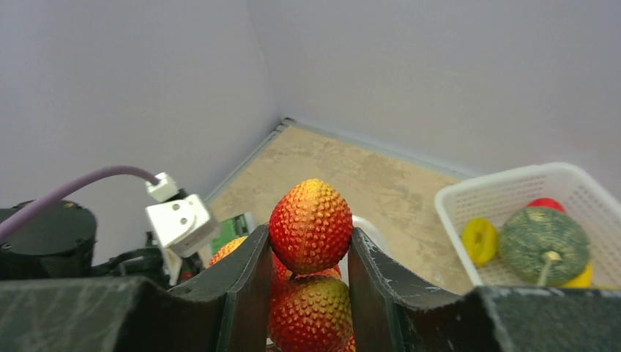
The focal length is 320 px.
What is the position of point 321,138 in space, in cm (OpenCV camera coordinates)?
(1.3, -11.3, 87.1)

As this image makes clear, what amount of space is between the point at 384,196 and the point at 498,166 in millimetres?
244

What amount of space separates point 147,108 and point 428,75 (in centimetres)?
56.6

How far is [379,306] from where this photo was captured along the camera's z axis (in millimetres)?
71

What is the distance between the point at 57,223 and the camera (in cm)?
22.3

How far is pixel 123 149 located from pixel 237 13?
1.324ft

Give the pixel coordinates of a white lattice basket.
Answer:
[512, 206]

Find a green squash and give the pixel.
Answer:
[545, 246]

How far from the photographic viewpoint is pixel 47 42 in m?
0.483

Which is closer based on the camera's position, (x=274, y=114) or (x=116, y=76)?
(x=116, y=76)

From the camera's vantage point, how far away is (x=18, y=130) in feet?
1.609

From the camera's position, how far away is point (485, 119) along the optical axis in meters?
0.610

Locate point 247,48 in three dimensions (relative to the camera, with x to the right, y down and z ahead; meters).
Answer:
(-0.174, -0.333, 0.803)

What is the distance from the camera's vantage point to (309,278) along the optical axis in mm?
131

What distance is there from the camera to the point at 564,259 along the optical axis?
44.5 centimetres

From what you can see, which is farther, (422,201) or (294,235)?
(422,201)

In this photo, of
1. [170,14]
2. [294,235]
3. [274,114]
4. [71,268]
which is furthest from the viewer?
[274,114]

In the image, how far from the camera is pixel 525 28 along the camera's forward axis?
473 millimetres

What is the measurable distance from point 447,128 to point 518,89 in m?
0.160
